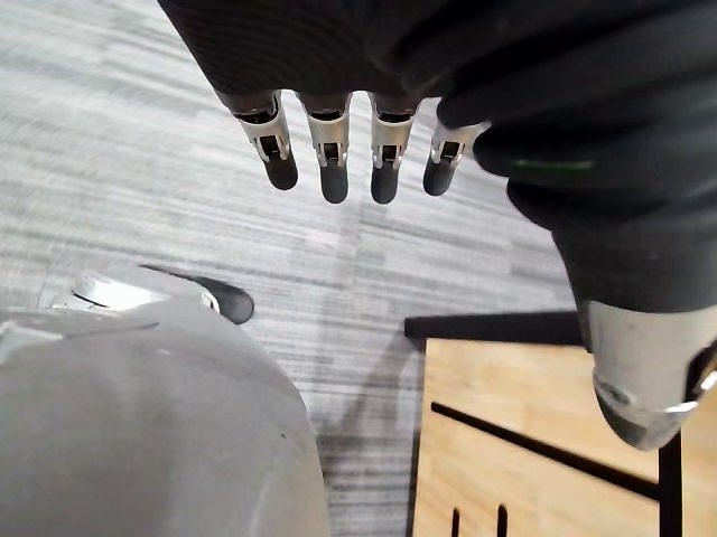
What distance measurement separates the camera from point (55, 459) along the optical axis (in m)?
0.10

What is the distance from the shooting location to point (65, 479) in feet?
0.31

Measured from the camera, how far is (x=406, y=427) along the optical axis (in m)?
0.70

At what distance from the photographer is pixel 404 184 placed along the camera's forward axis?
2.551 feet

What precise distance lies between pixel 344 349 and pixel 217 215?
0.34 metres

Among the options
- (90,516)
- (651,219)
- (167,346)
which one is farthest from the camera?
(167,346)

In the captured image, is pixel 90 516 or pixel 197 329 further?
pixel 197 329

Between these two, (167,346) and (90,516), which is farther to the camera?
(167,346)

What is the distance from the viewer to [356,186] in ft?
2.38

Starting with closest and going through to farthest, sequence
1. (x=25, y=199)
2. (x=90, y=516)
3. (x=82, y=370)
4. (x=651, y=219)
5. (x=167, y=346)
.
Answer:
(x=651, y=219), (x=90, y=516), (x=82, y=370), (x=167, y=346), (x=25, y=199)

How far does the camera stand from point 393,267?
0.73m

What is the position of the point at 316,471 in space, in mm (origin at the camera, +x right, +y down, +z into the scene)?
(-26, 98, 172)

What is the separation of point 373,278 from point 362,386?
0.22m

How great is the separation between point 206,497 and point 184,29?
0.13 metres

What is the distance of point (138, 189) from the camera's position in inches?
22.36

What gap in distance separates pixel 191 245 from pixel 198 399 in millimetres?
502

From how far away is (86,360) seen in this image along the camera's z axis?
13.1cm

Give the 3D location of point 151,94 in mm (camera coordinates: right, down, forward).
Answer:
(-381, -326, 599)

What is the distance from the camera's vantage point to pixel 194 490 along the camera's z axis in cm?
11.5

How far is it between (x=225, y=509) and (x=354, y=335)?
55.9cm

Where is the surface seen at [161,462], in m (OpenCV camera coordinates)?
(-0.070, 0.063, 0.116)

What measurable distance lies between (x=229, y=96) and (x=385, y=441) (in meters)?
0.71

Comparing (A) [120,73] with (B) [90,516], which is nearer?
(B) [90,516]
